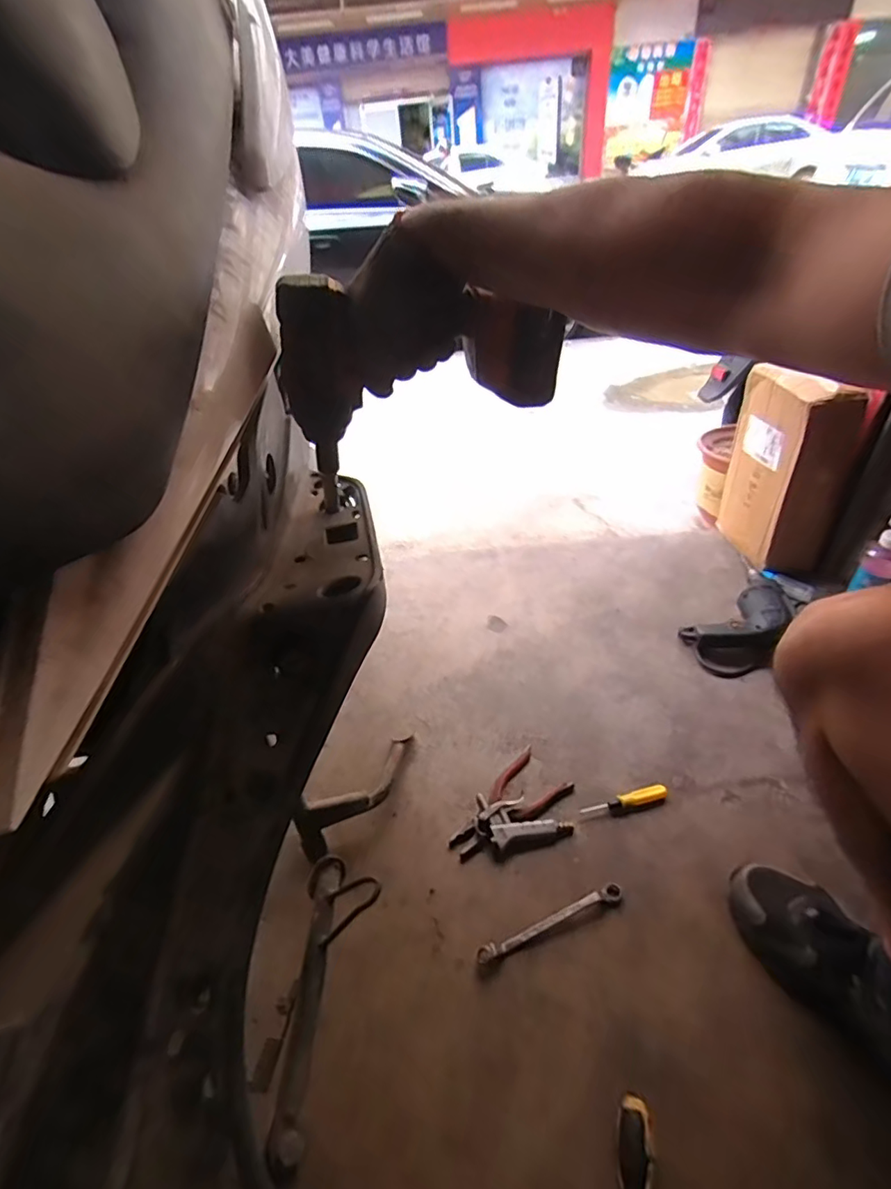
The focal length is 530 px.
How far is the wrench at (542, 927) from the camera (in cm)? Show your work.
Edges: (476, 959), (622, 890)
Physical size across the line of sight ≈ 19.2 cm
Size in pixels = √((622 − 476)² + (959 − 890)²) = 161 px
Distance from the camera = focal length × physical size / size in pixels = 530 × 19.2 / 161 = 63.2 cm
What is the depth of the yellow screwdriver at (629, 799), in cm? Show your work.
Edges: (579, 815), (668, 793)
Physical size across the line of sight ≈ 12.8 cm
Size in pixels = √((668 − 579)² + (815 − 793)²) = 92 px
Distance from the camera = focal length × physical size / size in pixels = 530 × 12.8 / 92 = 73.7 cm
